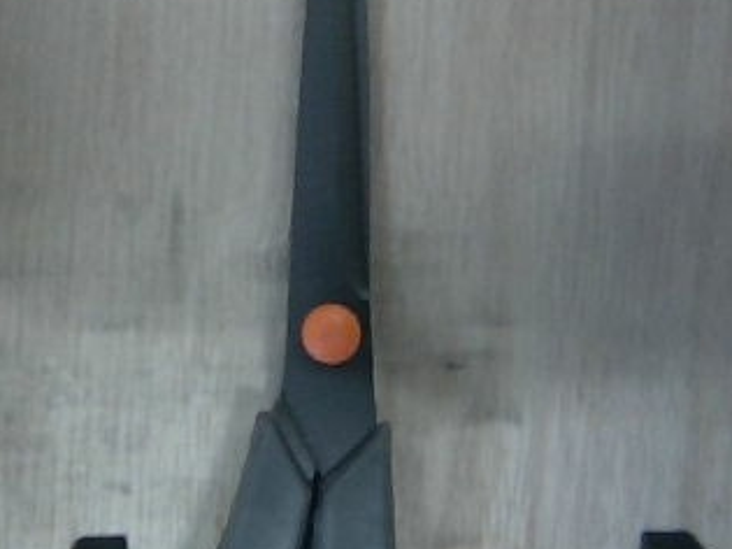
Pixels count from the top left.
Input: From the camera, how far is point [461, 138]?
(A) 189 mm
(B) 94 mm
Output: (A)
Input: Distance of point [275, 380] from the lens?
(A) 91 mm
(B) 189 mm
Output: (B)
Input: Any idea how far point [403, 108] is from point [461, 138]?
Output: 12 mm
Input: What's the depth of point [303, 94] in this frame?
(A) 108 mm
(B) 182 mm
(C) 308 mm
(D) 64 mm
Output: (B)
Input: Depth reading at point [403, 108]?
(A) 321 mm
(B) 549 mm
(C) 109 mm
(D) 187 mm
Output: (D)
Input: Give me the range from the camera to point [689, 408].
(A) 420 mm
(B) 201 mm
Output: (B)
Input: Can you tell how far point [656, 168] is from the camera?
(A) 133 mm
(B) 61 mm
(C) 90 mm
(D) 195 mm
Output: (D)
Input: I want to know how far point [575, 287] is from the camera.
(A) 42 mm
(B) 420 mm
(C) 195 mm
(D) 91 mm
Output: (C)
